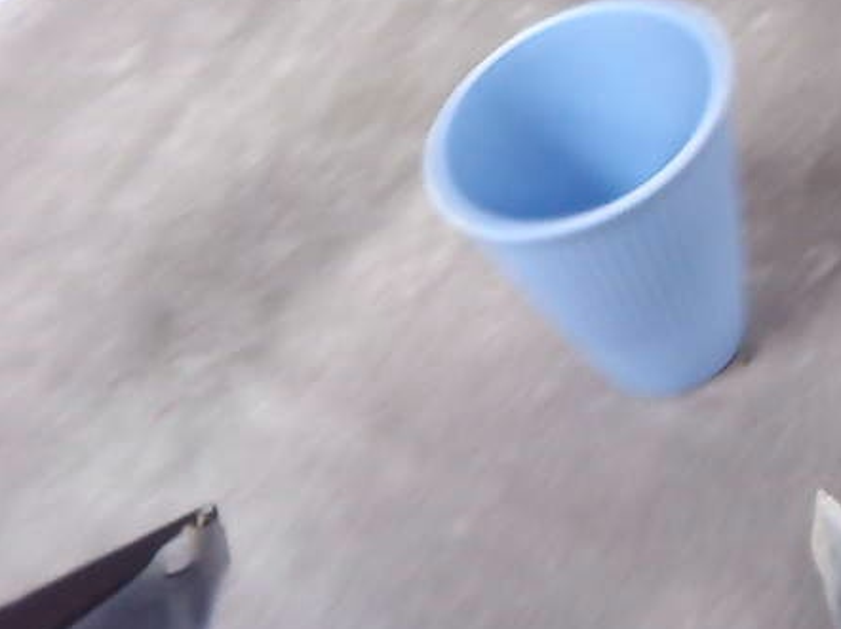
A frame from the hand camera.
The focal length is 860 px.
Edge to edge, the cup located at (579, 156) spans 8 cm.
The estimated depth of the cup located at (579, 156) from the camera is 28 cm.
